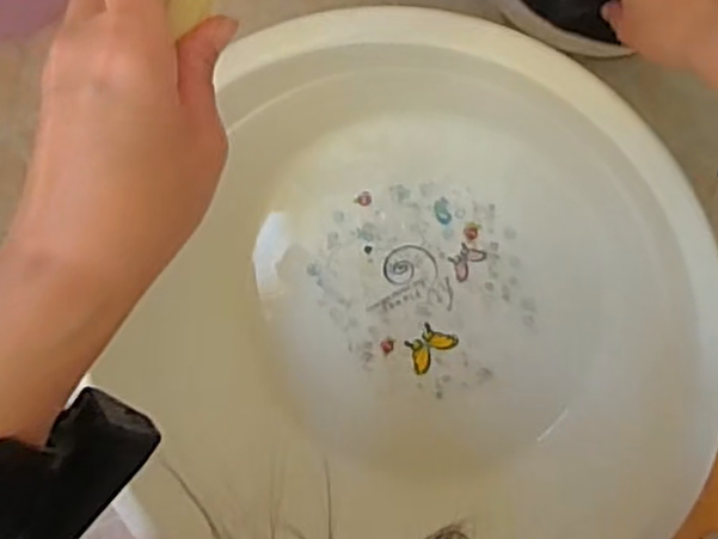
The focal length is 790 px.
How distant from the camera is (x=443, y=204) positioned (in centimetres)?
66.2

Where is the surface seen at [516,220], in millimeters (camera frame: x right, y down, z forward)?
(133, -41, 644)

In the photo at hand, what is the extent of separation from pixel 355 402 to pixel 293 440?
3.16 inches

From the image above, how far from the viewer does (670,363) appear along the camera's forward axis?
521 millimetres

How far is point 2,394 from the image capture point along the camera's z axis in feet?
0.852

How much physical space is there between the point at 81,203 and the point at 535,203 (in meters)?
0.429

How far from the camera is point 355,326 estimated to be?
699mm

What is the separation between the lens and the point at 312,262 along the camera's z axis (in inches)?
27.25

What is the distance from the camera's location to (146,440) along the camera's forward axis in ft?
1.074

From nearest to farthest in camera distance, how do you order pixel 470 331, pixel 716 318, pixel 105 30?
pixel 105 30, pixel 716 318, pixel 470 331

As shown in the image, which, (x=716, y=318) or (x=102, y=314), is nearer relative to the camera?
(x=102, y=314)

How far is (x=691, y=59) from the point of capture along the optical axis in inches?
15.82

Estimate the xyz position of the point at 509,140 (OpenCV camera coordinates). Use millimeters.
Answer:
(121, -103, 612)

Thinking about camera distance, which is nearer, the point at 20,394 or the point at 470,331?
the point at 20,394

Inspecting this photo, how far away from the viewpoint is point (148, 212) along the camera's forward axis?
0.276 metres

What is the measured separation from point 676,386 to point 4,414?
1.356 ft

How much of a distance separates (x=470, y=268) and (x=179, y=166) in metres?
0.417

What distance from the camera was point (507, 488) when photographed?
0.669 m

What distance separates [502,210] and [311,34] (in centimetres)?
23.3

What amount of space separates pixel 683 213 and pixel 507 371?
249 mm

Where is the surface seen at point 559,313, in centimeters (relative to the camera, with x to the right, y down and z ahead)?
(16.7, 3.7, 63.8)

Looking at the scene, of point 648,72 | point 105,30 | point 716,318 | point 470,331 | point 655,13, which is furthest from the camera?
point 470,331

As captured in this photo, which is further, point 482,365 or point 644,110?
point 482,365
